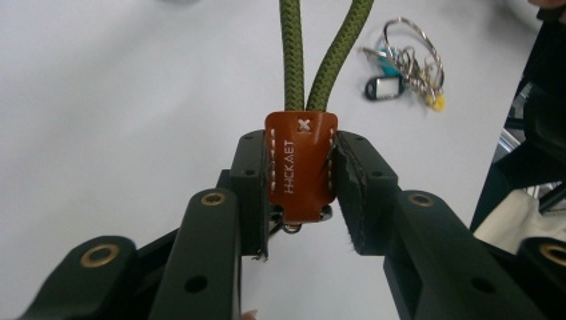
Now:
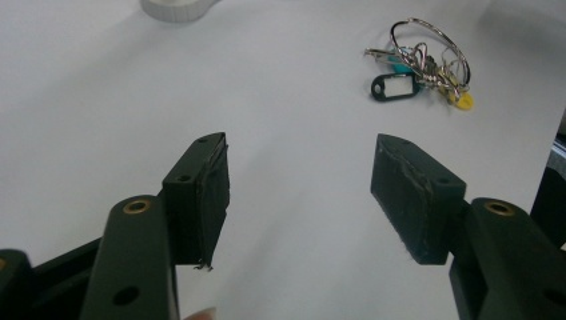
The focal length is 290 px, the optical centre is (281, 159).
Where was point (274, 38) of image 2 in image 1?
[276, 27]
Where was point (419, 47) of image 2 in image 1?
[407, 50]
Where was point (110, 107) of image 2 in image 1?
[116, 96]
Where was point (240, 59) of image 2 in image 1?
[245, 49]
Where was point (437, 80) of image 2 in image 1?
[420, 84]
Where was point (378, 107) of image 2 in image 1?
[369, 106]
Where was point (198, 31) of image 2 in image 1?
[200, 14]
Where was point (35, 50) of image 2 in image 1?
[19, 22]
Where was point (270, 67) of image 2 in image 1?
[273, 60]
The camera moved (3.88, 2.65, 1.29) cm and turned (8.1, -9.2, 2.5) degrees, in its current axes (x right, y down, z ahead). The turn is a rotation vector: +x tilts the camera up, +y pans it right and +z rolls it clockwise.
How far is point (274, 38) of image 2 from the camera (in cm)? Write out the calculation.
In image 1: (276, 27)
Lens distortion: small
Without the rotation = (276, 27) rotated by (-8.1, 9.2, -2.5) degrees = (317, 72)
Shift in x = 317 - 274 = 43 px
Pixels from centre = 317 - 281 = 36 px
Depth = (focal length * move right - pixels from centre * move ahead) / shift = (290 * 3.88 - 36 * 1.29) / 43 = (1125.2 - 46.44) / 43 = 1078.76 / 43 = 25.1 cm
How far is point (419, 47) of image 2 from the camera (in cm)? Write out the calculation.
In image 1: (407, 50)
Lens distortion: small
Without the rotation = (407, 50) rotated by (-8.1, 9.2, -2.5) degrees = (455, 81)
Shift in x = 455 - 419 = 36 px
Pixels from centre = 455 - 281 = 174 px
Depth = (focal length * move right - pixels from centre * move ahead) / shift = (290 * 3.88 - 174 * 1.29) / 36 = (1125.2 - 224.46) / 36 = 900.74 / 36 = 25.0 cm
